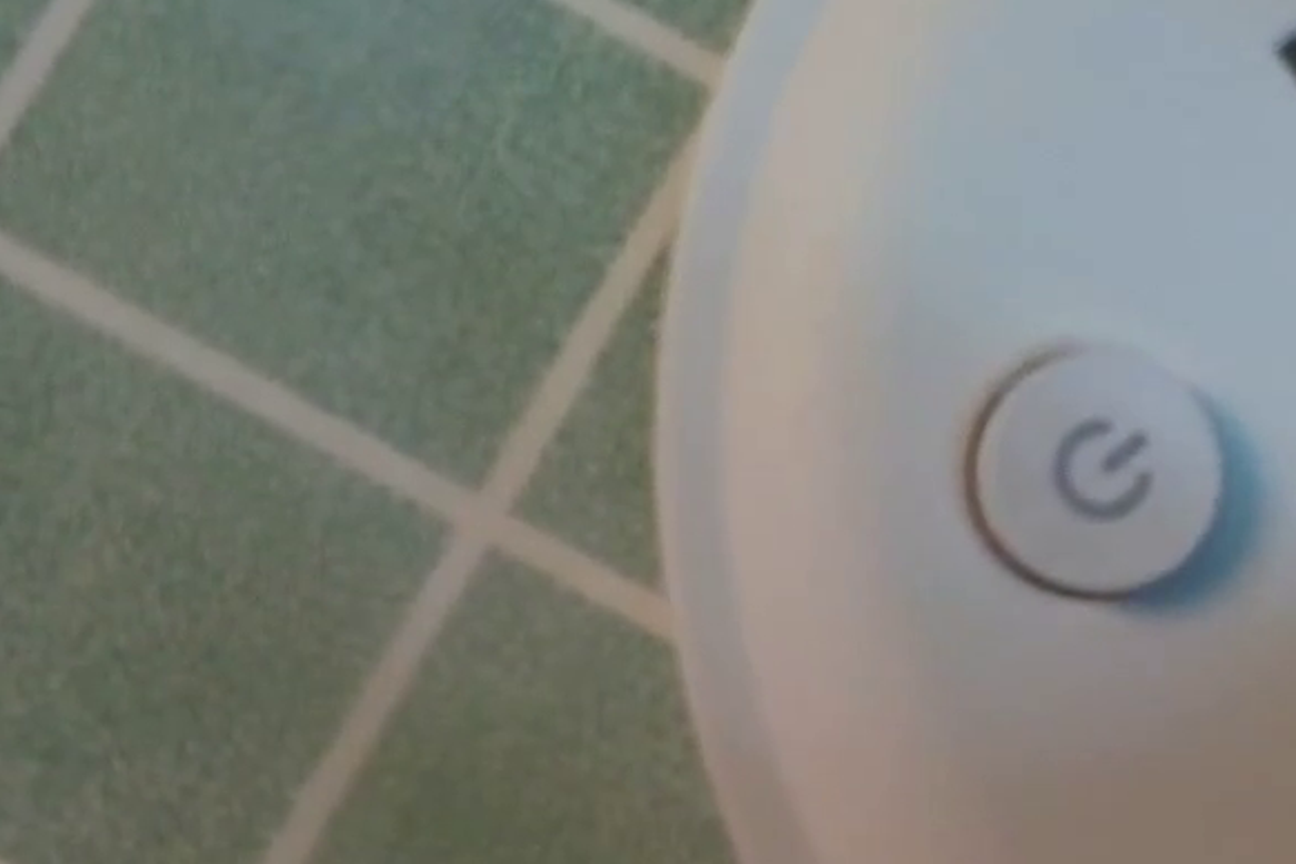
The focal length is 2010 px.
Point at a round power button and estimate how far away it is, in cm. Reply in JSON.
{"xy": [1103, 473], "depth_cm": 11.6}
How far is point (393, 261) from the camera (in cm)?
14.8
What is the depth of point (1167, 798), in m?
0.116
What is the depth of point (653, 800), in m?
0.144
